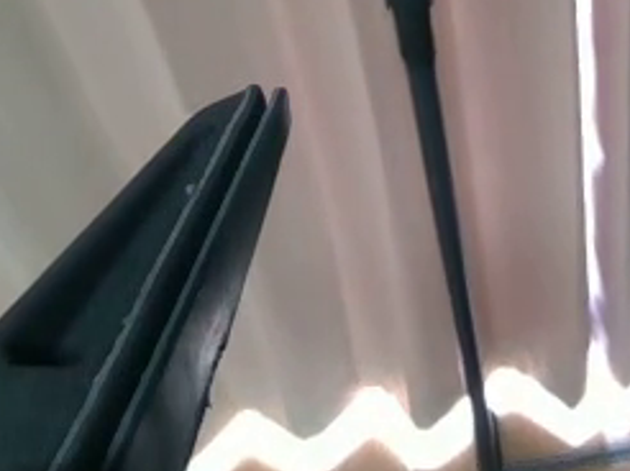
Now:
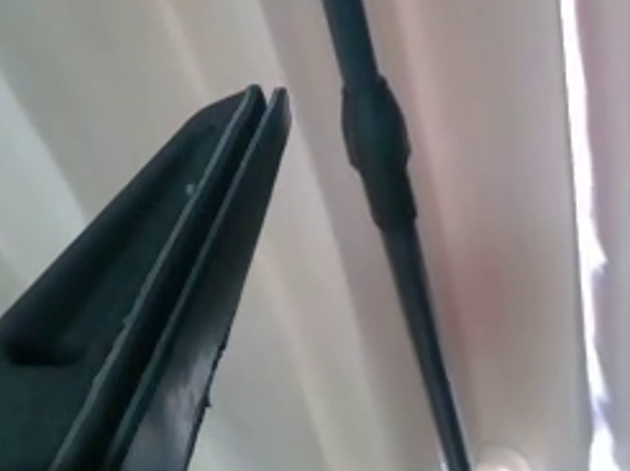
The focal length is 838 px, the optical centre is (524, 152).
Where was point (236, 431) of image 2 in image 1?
[277, 302]
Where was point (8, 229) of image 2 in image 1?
[104, 83]
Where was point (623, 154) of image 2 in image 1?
[622, 57]
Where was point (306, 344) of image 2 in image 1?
[341, 219]
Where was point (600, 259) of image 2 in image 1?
[600, 158]
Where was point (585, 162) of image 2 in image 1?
[589, 63]
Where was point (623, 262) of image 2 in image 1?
[620, 162]
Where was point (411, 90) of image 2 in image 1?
out of view
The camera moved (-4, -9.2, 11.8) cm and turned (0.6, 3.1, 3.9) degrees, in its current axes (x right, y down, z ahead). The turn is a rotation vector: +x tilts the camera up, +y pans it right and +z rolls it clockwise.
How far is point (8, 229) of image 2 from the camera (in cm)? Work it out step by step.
Same point in image 1: (104, 83)
Lens distortion: small
Without the rotation = (104, 83) rotated by (-0.6, -3.1, -3.9) degrees = (42, 121)
Disparity in y = 121 - 229 = -108 px
Pixels from centre = 121 - 152 = -31 px
Depth = (focal length * move down - pixels from centre * move ahead) / disparity = (838 * (-9.2) - (-31) * 11.8) / (-108) = (-7709.6 - (-365.8)) / (-108) = -7343.8 / (-108) = 68.0 cm
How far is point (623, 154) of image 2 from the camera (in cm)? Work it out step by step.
Same point in image 1: (622, 57)
Lens distortion: small
Without the rotation = (622, 57) rotated by (-0.6, -3.1, -3.9) degrees = (570, 61)
Disparity in y = 61 - 154 = -93 px
Pixels from centre = 61 - 152 = -91 px
Depth = (focal length * move down - pixels from centre * move ahead) / disparity = (838 * (-9.2) - (-91) * 11.8) / (-93) = (-7709.6 - (-1073.8)) / (-93) = -6635.8 / (-93) = 71.4 cm
